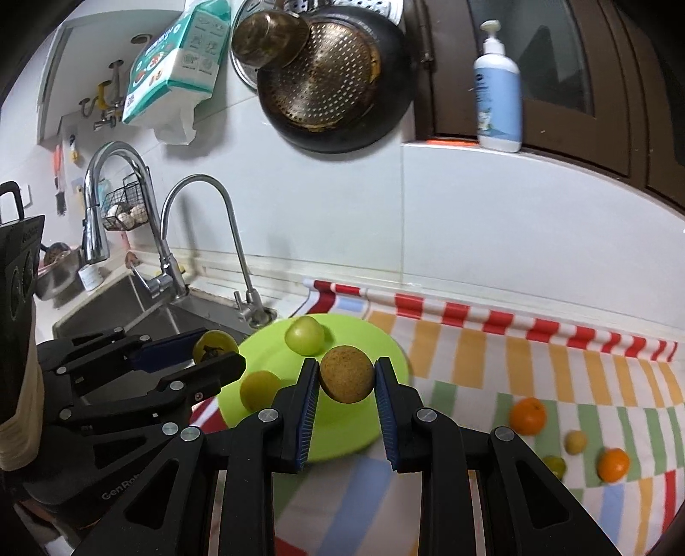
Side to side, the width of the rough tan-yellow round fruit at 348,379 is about one inch.
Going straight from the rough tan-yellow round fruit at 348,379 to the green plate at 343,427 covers six inches.
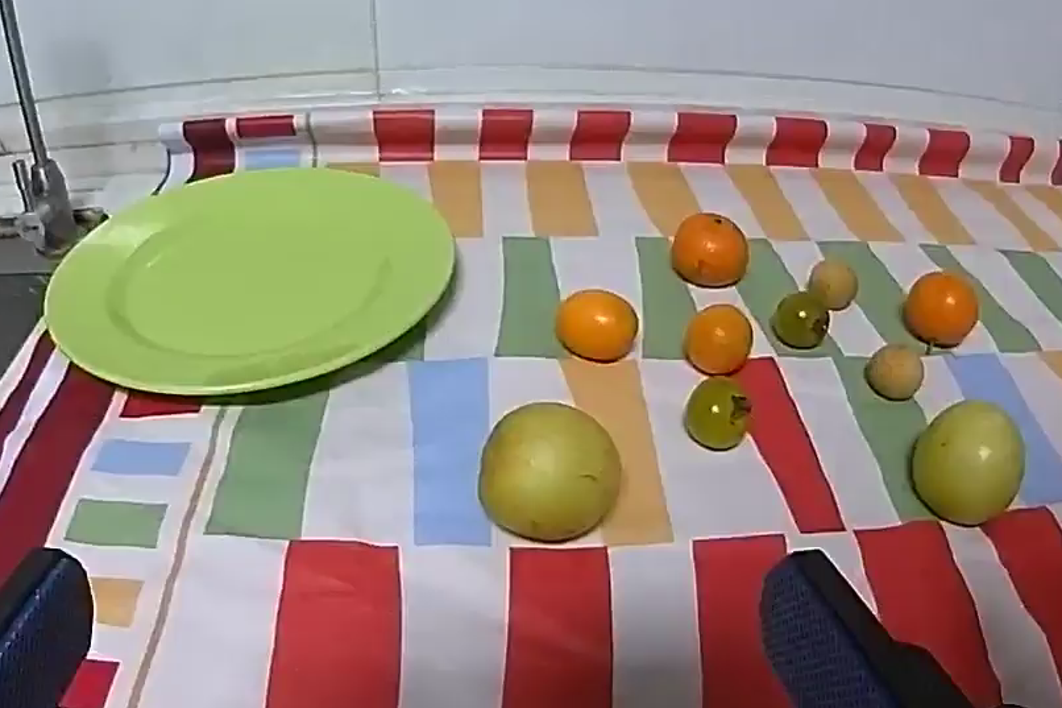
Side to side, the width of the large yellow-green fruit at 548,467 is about two inches.
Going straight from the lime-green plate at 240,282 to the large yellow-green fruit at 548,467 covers nine inches.
